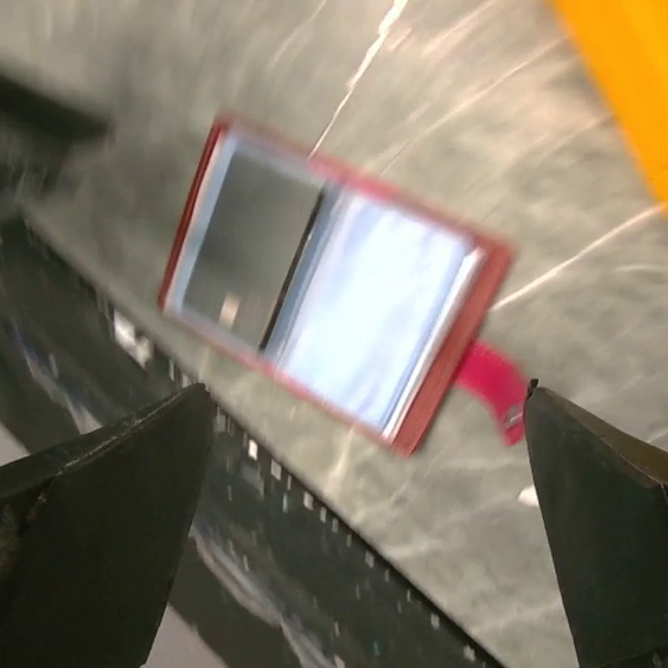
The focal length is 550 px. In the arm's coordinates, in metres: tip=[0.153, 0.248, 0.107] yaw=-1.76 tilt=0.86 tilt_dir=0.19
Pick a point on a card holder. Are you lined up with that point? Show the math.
Card holder: at (319, 277)
Going straight down, the gripper lands at: (461, 355)
Gap right in the picture: about -0.063 m
Gap up in the picture: about 0.033 m
Picture right, in the arm's axes = (cos(yaw), sin(yaw)) = (cos(-1.76), sin(-1.76)) = (-0.188, -0.982)
Picture up, in the arm's axes = (-sin(yaw), cos(yaw)) = (0.982, -0.188)
Move = gap right * picture right + gap up * picture up = -0.063 * (-0.188, -0.982) + 0.033 * (0.982, -0.188) = (0.044, 0.056) m
Goal = tip + move = (0.153, 0.248) + (0.044, 0.056) = (0.197, 0.304) m
Distance to move = sqrt(0.044^2 + 0.056^2) = 0.071 m
Lined up (within 0.02 m)? 0.071 >= 0.02, so no
